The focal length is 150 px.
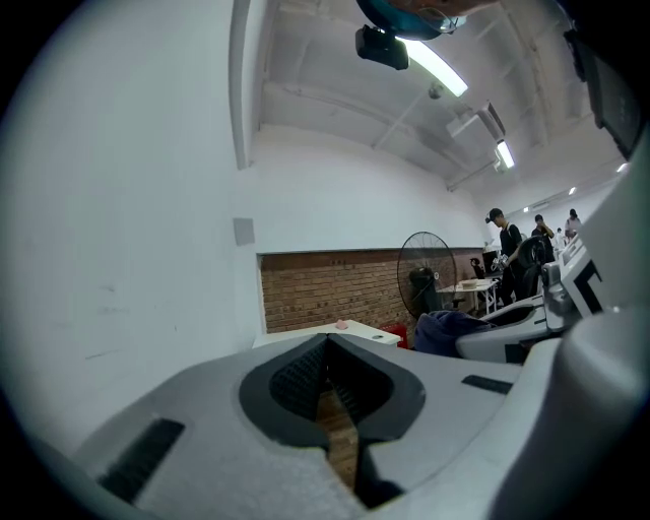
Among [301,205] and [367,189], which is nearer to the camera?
[301,205]

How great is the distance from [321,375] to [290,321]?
139.1 cm

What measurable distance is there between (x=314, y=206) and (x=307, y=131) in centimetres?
125.8

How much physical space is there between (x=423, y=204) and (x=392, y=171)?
74.5cm

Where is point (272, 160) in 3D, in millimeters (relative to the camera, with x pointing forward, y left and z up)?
(1468, 580, 1084)

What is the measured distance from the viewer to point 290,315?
1.366 m

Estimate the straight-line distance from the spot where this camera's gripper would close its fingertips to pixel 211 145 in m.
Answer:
0.902

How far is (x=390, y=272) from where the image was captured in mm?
1849

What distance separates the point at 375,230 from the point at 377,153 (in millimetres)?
1452

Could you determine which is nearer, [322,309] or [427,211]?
[322,309]

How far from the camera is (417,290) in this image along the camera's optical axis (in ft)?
3.979

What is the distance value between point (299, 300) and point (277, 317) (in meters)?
0.255

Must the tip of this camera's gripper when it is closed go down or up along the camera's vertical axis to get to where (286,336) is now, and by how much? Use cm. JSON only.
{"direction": "down", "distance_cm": 48.6}

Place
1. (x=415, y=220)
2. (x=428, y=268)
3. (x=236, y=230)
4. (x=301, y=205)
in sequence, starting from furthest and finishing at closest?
1. (x=415, y=220)
2. (x=301, y=205)
3. (x=428, y=268)
4. (x=236, y=230)

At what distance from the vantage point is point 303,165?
1585mm

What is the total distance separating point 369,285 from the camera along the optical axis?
1705 mm

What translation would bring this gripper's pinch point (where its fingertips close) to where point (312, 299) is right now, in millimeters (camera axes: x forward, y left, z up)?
(1357, 138, -334)

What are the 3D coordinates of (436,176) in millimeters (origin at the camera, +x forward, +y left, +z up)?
(2744, -2468, 1866)

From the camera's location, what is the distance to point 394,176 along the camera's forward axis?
2119 mm

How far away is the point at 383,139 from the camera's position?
77.17 inches

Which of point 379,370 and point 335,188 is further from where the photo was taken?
point 335,188

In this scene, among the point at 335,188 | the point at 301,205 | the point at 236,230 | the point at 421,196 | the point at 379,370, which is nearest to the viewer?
the point at 379,370

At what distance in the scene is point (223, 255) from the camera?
0.828 meters

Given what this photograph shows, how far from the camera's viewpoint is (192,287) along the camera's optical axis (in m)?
0.428

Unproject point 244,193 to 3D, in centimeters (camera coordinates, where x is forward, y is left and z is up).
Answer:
(110.4, 65.9, 53.7)

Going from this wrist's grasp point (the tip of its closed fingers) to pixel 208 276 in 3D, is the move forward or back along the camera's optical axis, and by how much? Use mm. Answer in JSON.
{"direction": "forward", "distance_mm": 472}

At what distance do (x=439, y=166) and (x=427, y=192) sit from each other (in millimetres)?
955
